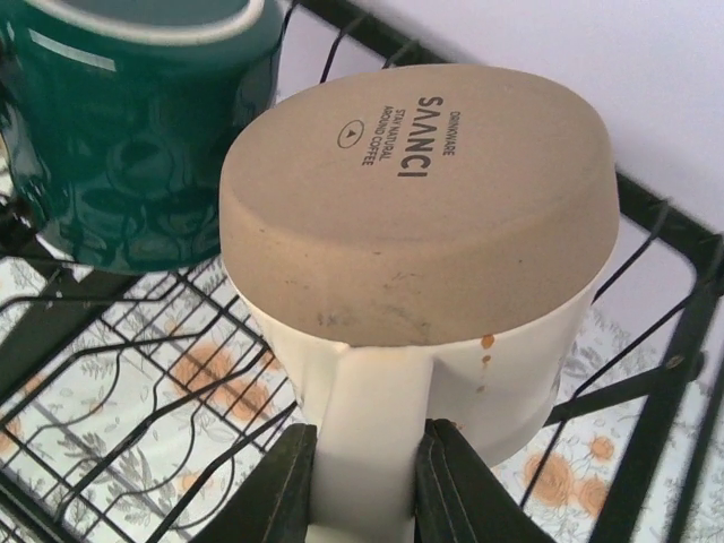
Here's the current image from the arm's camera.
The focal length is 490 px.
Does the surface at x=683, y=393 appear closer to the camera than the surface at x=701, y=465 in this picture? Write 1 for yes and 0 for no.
0

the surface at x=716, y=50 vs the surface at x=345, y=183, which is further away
surface at x=716, y=50

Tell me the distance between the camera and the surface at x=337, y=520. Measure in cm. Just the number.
7.4

